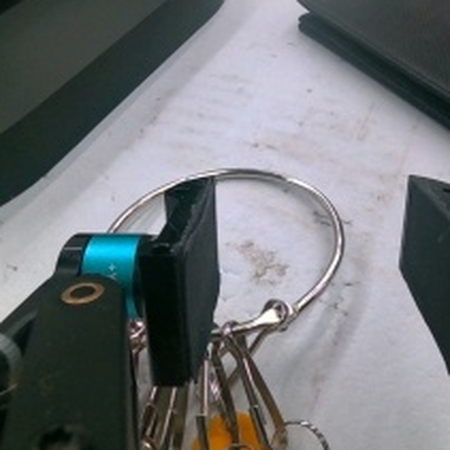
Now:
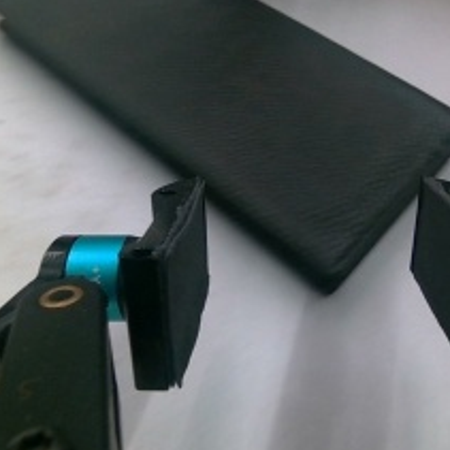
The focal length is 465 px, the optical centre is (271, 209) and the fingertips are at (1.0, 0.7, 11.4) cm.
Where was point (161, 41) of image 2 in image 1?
[437, 29]
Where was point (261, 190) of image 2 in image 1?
out of view
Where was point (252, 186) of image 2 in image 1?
out of view
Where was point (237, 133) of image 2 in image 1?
out of view
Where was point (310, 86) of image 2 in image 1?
out of view
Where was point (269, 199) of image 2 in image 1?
out of view
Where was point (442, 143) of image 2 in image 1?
out of view
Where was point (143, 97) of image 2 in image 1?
[431, 70]
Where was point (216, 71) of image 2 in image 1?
out of view
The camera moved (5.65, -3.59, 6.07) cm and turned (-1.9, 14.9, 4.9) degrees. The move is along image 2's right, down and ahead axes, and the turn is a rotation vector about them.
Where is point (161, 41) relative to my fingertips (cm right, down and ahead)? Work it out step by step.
Same point in image 1: (437, 29)
Lens distortion: small
With the camera's turn undone = (437, 29) rotated by (1.9, -14.9, -4.9) degrees = (295, 13)
Parallax in x = 295 − 161 = 134 px
Pixels from centre = 295 − 271 = 24 px
Depth = (focal length × move right − pixels from centre × move ahead) ÷ parallax = (465 × 5.65 − 24 × 6.07) ÷ 134 = (2627.25 − 145.68) ÷ 134 = 2481.57 ÷ 134 = 18.5 cm
Right of the camera = (x − centre x) × depth ÷ focal length = (161 − 271) × 18.5 ÷ 465 = -4.4 cm
Down from the camera = (y − centre y) × depth ÷ focal length = (41 − 209) × 18.5 ÷ 465 = -6.7 cm
From the fingertips = (right, down, depth) − fingertips = (-4.4, -6.7, 18.5) − (1.0, 0.7, 11.4) = (-5.4, -7.4, 7.1) cm
Would the fingertips close on that exact spot? no
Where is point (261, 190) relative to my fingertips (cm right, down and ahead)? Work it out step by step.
Same point in image 1: out of view, so can't triangulate
Depth by eye ≈ 14.4 cm
Right of the camera = (x − centre x) × depth ÷ focal length = (261 − 271) × 14.4 ÷ 465 = -0.3 cm
Down from the camera = (y − centre y) × depth ÷ focal length = (190 − 209) × 14.4 ÷ 465 = -0.6 cm
From the fingertips = (right, down, depth) − fingertips = (-0.3, -0.6, 14.4) − (1.0, 0.7, 11.4) = (-1.3, -1.3, 3.0) cm
Would the fingertips close on that exact spot? no
